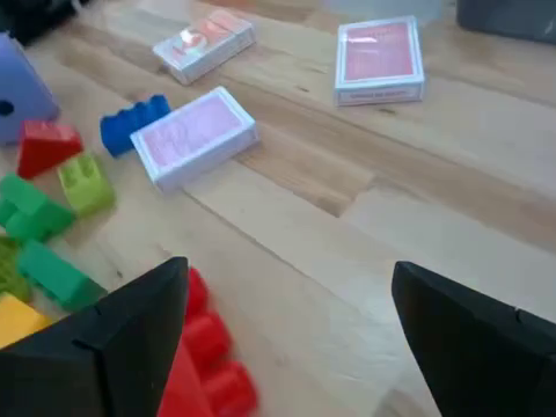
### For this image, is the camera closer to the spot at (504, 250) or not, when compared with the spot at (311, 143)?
yes

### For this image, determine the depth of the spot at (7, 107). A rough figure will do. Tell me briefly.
35 centimeters or so.

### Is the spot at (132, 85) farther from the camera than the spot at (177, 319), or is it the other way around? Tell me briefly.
It's the spot at (132, 85).

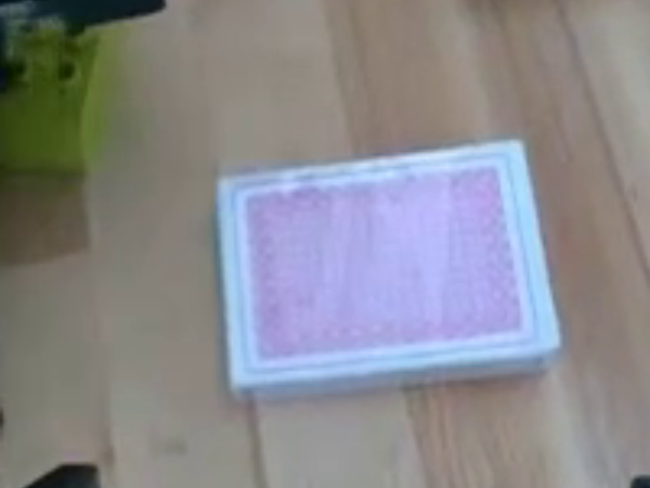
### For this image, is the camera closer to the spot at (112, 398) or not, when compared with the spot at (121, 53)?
yes

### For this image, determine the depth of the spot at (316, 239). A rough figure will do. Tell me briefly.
31 centimeters or so.

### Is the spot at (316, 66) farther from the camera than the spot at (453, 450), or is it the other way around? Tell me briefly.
It's the spot at (316, 66).

